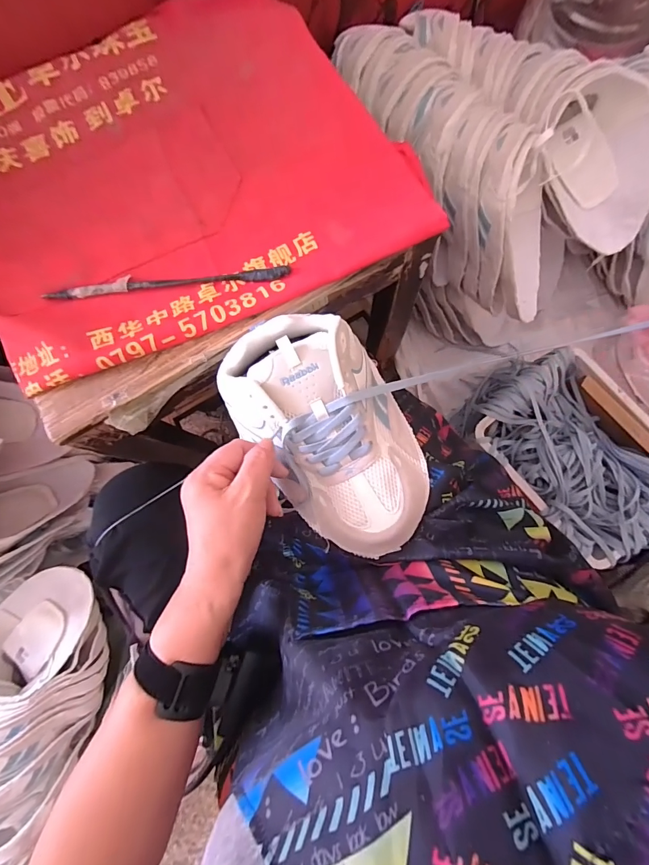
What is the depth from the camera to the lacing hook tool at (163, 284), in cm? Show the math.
Edge pixels: (47, 294), (290, 270)
Actual size parallel to the image plane ≈ 23.3 cm
Size in the image = √((290 − 47)² + (294 − 270)²) = 244 px
Focal length ≈ 390 px
Depth = focal length × actual size / size in the image = 390 × 23.3 / 244 = 37.2 cm
